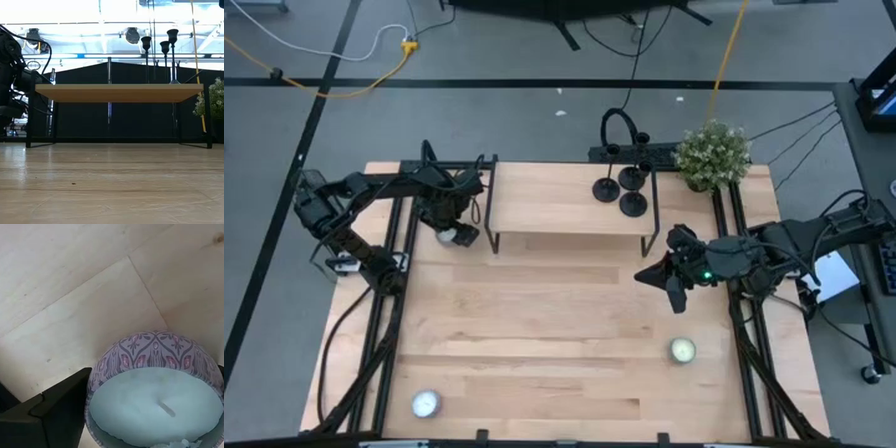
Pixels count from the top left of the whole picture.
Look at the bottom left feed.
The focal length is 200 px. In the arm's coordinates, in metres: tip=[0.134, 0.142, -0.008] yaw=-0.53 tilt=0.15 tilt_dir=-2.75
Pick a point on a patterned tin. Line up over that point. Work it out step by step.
Patterned tin: at (155, 395)
Where the gripper would land: (149, 373)
Offset right in the picture ≈ 0.003 m
Offset up in the picture ≈ 0.005 m, after correcting for the viewing angle (in raw pixels, the point is below the landing spot)
Picture right, in the arm's axes = (cos(yaw), sin(yaw)) = (cos(-0.53), sin(-0.53)) = (0.863, -0.506)
Picture up, in the arm's axes = (-sin(yaw), cos(yaw)) = (0.506, 0.863)
Move = offset right × picture right + offset up × picture up = 0.003 × (0.863, -0.506) + 0.005 × (0.506, 0.863) = (0.005, 0.003) m
New position = tip + move = (0.134, 0.142) + (0.005, 0.003) = (0.139, 0.145) m
Distance to move = √(0.005² + 0.003²) = 0.006 m
Lined up already (within 0.02 m)? 0.006 < 0.02, so yes
